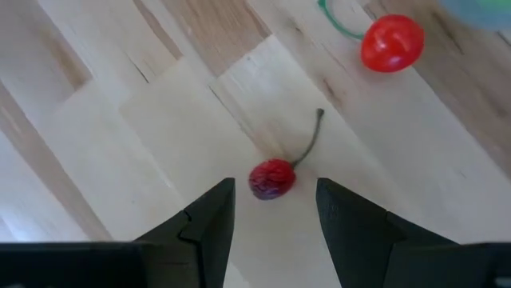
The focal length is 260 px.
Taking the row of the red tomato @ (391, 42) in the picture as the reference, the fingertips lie below it.
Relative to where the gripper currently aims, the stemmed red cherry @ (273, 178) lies 3 millimeters left and 1 millimeter up.
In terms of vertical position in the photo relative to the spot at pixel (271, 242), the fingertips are further up.
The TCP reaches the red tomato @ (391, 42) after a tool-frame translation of 47 millimeters right, 59 millimeters up and 21 millimeters forward.
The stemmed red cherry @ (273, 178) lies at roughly 120 millimeters from the camera.
